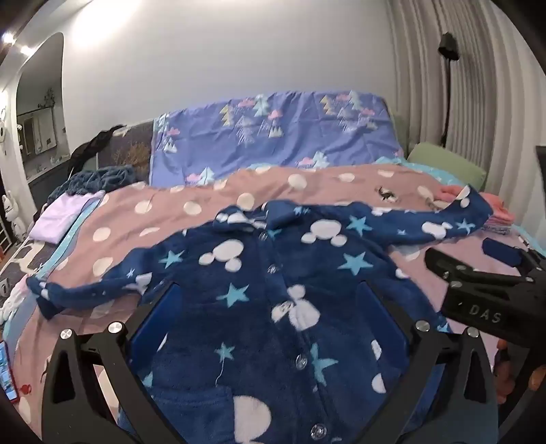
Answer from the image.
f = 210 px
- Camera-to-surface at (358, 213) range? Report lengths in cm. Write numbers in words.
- Forty-three centimetres
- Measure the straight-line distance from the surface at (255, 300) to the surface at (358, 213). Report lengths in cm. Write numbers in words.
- Twenty-nine centimetres
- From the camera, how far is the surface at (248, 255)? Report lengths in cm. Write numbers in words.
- Thirty-six centimetres
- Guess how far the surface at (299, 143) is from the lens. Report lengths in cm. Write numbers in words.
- One hundred six centimetres
